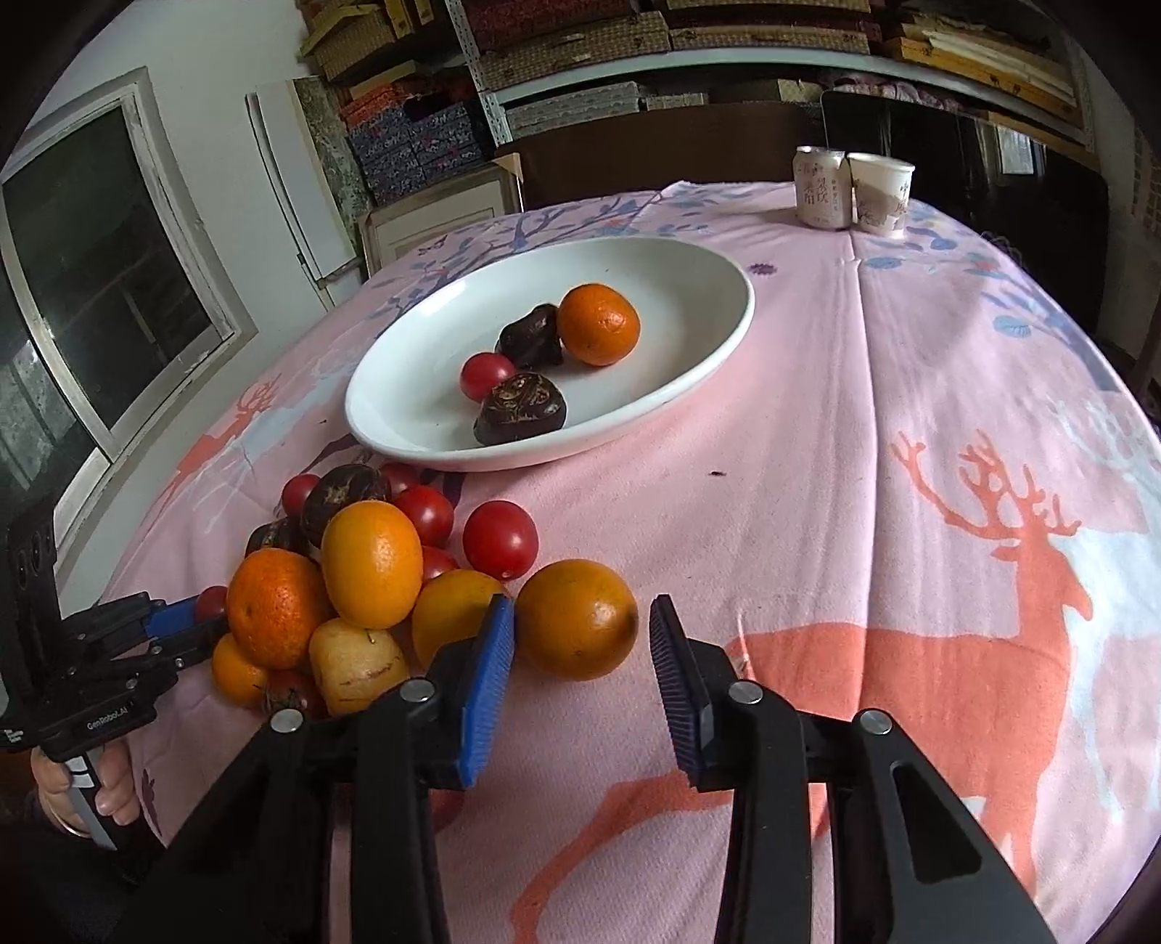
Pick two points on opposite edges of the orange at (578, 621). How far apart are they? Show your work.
True size ≈ 3.6 cm
Opposite edges: (574, 558), (582, 680)
Size in the image = √((582 - 574)² + (680 - 558)²) = 122 px
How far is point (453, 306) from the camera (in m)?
0.329
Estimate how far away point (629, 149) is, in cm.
95.4
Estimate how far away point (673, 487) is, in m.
0.183
